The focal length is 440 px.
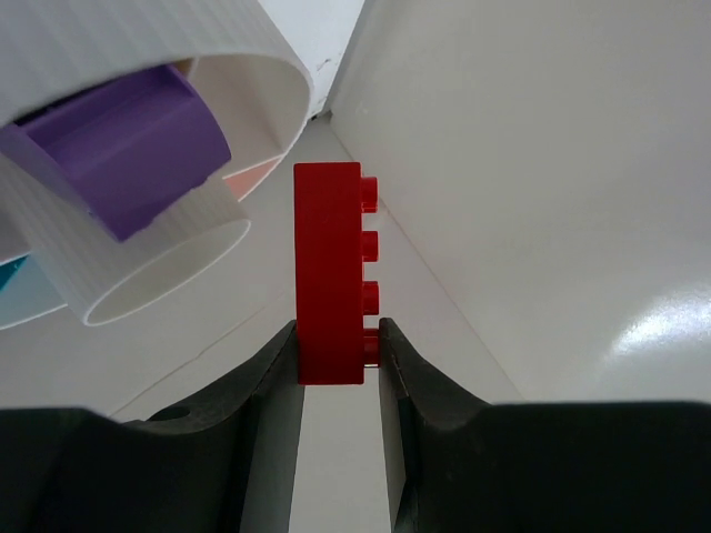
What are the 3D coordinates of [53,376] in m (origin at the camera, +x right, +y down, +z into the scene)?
(-0.327, 0.115, 0.467)

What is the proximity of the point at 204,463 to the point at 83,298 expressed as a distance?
0.10 metres

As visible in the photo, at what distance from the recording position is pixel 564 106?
0.29m

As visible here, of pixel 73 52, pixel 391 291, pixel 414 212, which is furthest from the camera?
pixel 391 291

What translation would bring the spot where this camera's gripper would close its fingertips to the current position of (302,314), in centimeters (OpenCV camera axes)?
(-1.1, -0.6, -2.1)

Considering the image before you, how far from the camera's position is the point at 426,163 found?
18.30 inches

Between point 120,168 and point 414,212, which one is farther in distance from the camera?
point 414,212

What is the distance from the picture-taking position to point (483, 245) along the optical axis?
468mm

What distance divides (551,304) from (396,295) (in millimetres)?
210

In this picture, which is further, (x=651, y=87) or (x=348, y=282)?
(x=651, y=87)

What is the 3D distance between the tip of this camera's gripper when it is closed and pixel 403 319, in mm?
446

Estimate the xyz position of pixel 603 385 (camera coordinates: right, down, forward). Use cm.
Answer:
(24.9, 11.8, 44.1)

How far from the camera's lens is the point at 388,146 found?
50.4 cm

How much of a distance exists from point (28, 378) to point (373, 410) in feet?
1.27

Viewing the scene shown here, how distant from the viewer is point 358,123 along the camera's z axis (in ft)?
1.73

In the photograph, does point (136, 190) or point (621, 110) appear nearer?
point (136, 190)

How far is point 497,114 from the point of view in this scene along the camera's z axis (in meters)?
0.35

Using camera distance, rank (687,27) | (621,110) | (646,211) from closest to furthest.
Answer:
(687,27) → (621,110) → (646,211)

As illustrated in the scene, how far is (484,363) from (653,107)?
1.392 ft

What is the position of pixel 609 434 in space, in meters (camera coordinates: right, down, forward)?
(0.019, 0.012, 0.032)

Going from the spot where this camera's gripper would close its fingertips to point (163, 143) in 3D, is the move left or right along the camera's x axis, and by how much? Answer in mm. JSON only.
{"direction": "left", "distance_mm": 35}

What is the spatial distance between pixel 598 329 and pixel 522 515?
42.7 centimetres

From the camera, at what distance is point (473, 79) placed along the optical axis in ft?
1.13

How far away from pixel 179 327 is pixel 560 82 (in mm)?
450

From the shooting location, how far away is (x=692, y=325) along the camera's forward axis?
0.32 m

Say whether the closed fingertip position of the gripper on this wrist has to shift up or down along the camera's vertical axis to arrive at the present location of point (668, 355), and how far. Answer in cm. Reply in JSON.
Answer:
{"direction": "down", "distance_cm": 5.0}

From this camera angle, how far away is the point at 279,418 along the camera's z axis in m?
0.09
